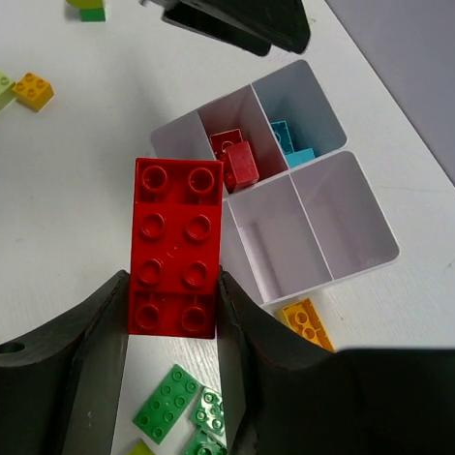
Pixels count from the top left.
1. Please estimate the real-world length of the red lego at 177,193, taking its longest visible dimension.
Approximately 6.1 cm.
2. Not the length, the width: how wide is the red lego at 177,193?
About 3.0 cm across.
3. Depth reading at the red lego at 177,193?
That's 13.4 cm.
